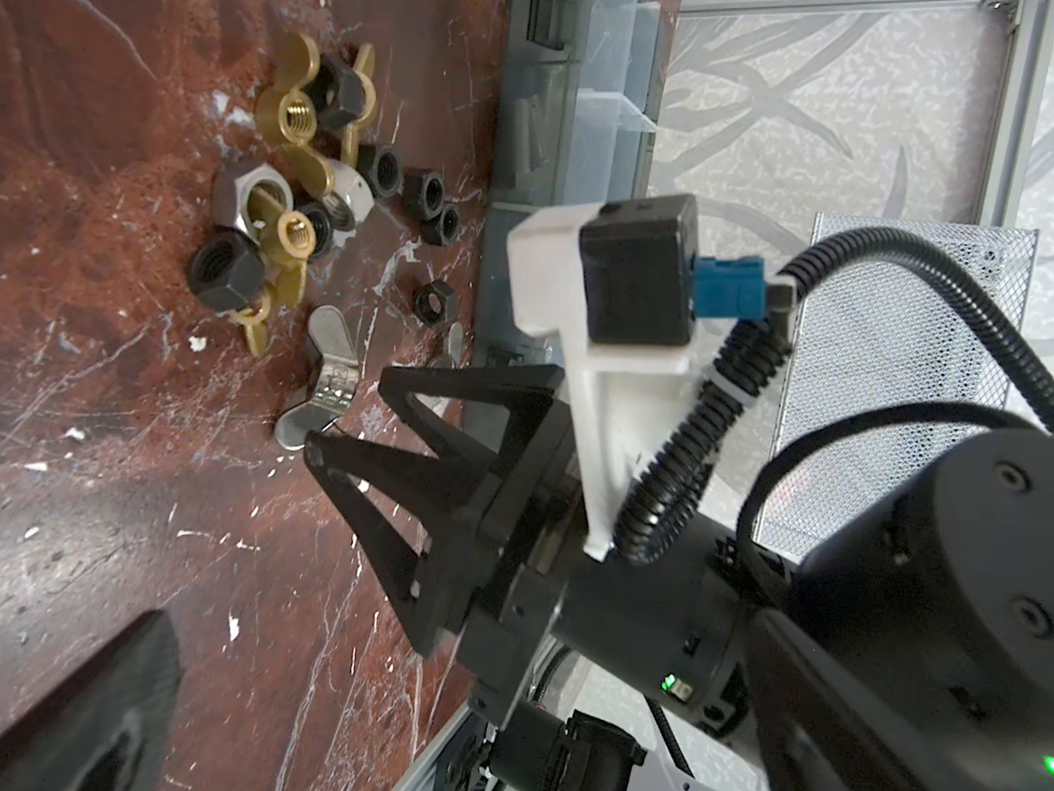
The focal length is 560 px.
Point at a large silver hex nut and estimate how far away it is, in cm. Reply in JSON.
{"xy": [249, 173], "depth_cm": 17.7}
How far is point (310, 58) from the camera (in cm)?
17.8
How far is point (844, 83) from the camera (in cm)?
68.1
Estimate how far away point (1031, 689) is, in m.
0.091
